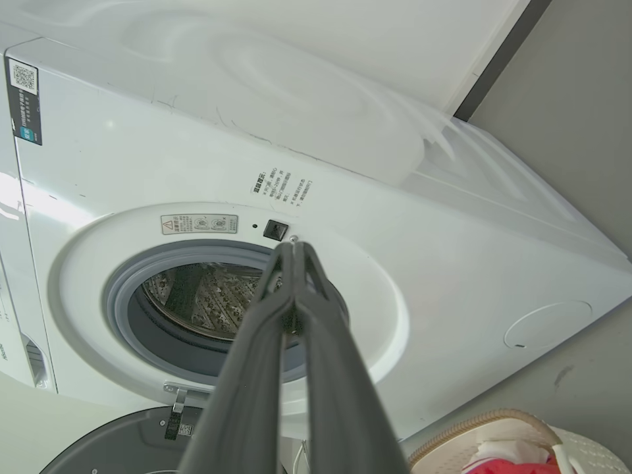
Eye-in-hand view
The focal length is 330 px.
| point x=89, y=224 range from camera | 30 cm |
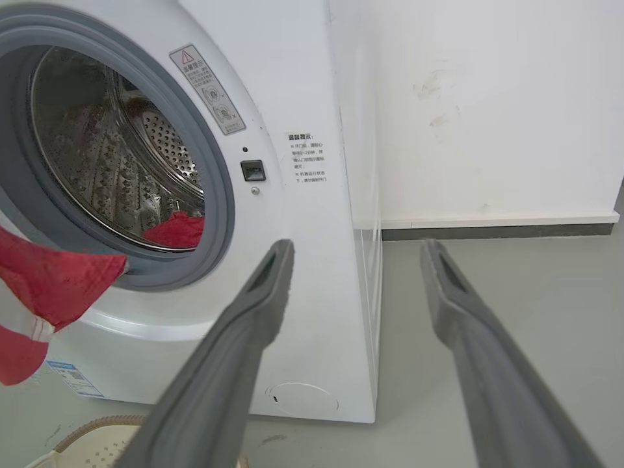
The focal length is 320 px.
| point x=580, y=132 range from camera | 72 cm |
